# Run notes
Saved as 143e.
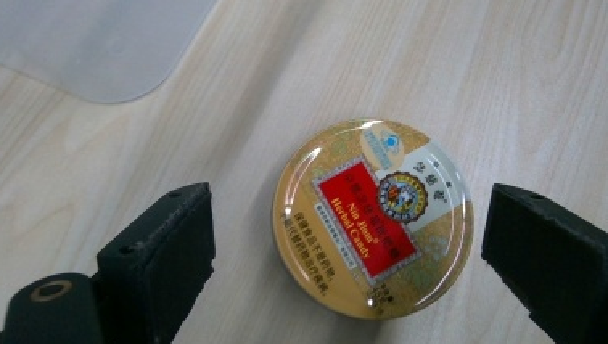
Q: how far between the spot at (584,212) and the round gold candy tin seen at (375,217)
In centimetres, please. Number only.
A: 9.9
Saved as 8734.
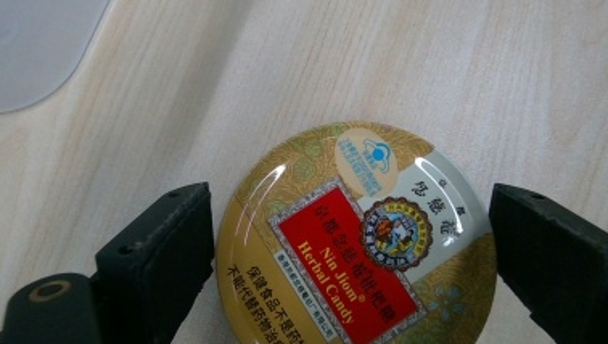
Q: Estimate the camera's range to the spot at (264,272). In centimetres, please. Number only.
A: 8.6
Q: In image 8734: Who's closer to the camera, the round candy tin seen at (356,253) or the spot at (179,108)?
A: round candy tin seen at (356,253)
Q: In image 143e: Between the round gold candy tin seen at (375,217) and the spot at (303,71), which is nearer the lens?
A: round gold candy tin seen at (375,217)
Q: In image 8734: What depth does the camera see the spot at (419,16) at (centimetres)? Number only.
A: 12.1
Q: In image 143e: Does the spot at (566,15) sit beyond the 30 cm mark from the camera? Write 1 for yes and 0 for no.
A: 0
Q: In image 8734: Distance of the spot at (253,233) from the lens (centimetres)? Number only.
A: 8.7
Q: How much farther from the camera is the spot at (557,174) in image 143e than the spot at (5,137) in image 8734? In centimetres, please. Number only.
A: 3.2
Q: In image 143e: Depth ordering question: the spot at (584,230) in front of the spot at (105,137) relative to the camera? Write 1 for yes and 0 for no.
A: 1
